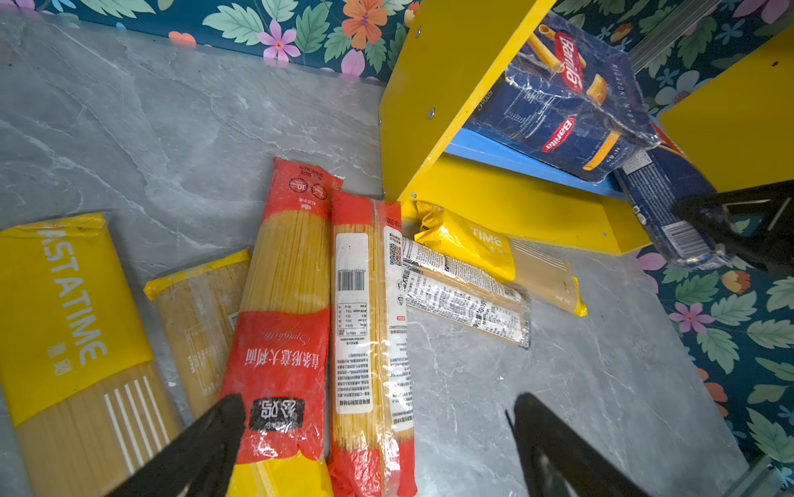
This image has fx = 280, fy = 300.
> Is the horizontal gap from the wide pasta box at [560, 107] to the right edge bigger than half the image width?
No.
> Would lifting the wide pasta box at [560, 107] straight up in the picture leave it on the right side of the image?
Yes.
